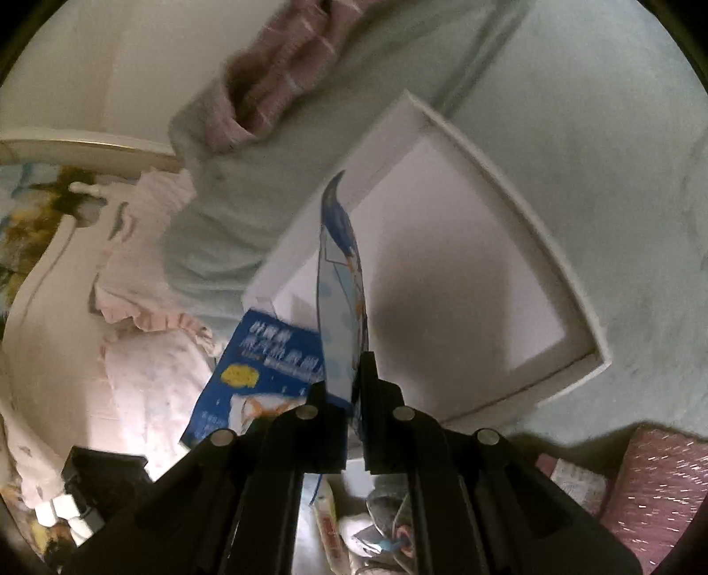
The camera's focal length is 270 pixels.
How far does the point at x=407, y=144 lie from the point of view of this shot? It's roughly 19.2cm from the lens.
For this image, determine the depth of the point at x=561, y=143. Close to 11.3cm.
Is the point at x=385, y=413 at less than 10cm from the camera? Yes
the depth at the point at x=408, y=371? 18.6cm from the camera.
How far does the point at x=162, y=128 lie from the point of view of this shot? The depth is 73.5cm.
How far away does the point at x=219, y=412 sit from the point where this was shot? Roughly 14.2cm from the viewpoint.
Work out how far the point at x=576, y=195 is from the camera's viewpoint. It's roughly 10.9cm from the lens.
